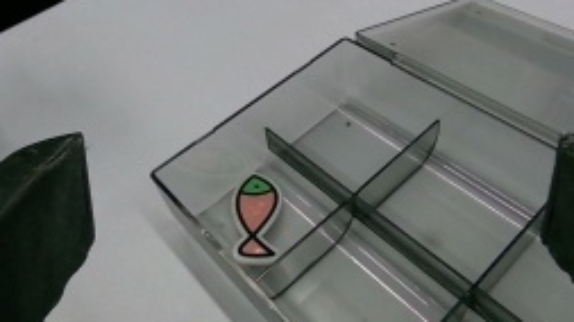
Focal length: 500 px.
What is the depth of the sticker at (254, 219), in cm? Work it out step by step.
Physical size: about 1.9 cm
Endpoints: (234, 219), (275, 219)
Size in the image = 275 - 234 = 41 px
Distance = focal length * physical size / size in the image = 500 * 1.9 / 41 = 23.2 cm
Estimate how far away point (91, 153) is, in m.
0.291
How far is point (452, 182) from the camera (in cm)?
23.7
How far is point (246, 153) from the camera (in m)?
0.245
